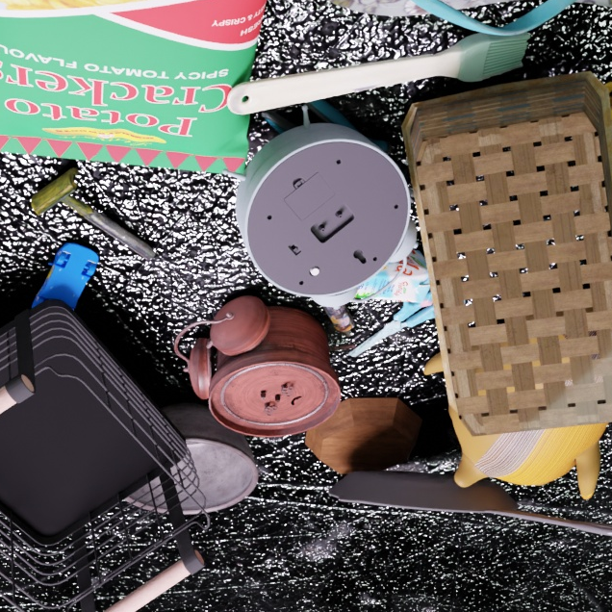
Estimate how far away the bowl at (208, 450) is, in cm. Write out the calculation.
Edge pixels: (132, 493), (250, 493)
Actual size parallel to the image plane ≈ 12.0 cm
Apparent size = 250 − 132 = 118 px
Focal length ≈ 880 px
Distance = focal length × actual size / apparent size = 880 × 12.0 / 118 = 89.5 cm
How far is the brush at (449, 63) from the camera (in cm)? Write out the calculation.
Edge pixels: (229, 94), (525, 50)
Actual size parallel to the image plane ≈ 19.7 cm
Apparent size = √((525 − 229)² + (94 − 50)²) = 299 px
Distance = focal length × actual size / apparent size = 880 × 19.7 / 299 = 58.0 cm
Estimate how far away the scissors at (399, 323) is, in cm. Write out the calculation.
Edge pixels: (348, 353), (433, 310)
Actual size parallel to the image plane ≈ 9.0 cm
Apparent size = √((433 − 348)² + (353 − 310)²) = 95 px
Distance = focal length × actual size / apparent size = 880 × 9.0 / 95 = 83.4 cm
